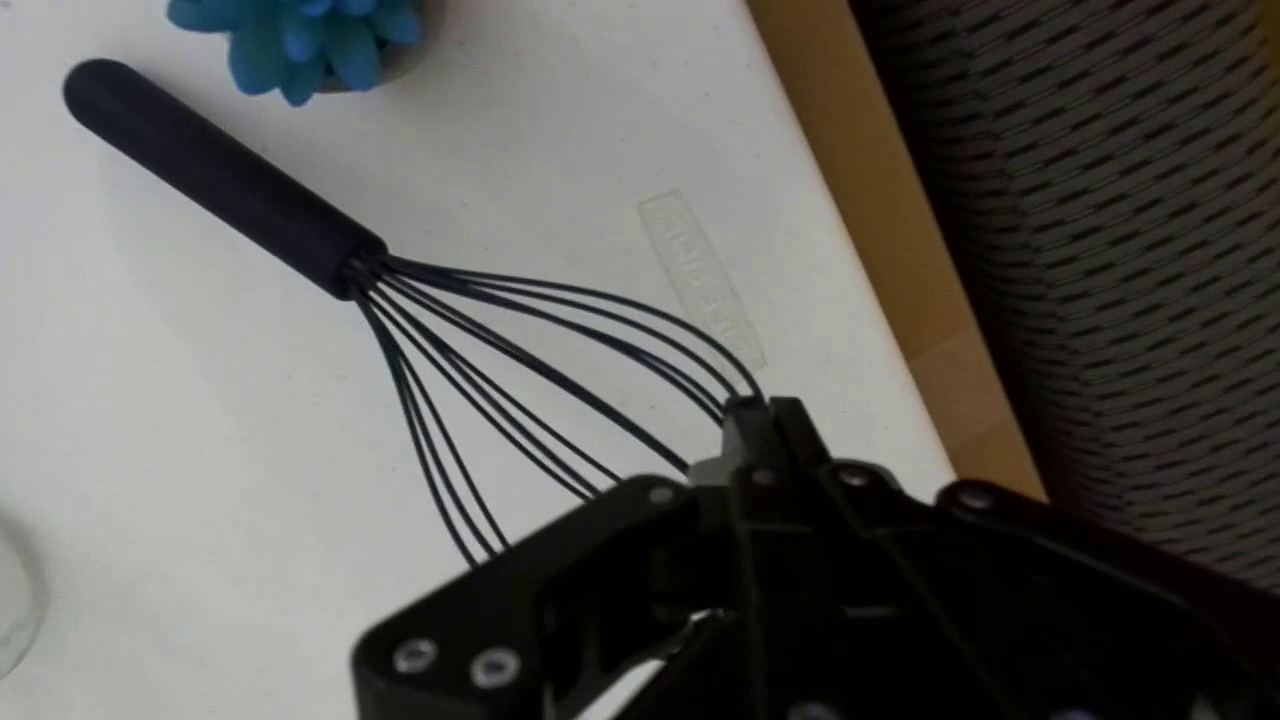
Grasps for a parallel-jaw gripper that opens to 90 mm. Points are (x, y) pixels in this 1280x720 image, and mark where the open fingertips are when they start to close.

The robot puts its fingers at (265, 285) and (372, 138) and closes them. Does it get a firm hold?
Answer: Yes

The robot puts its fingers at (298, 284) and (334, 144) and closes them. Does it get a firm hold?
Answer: Yes

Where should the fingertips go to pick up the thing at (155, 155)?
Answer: [[243, 245], [370, 173]]

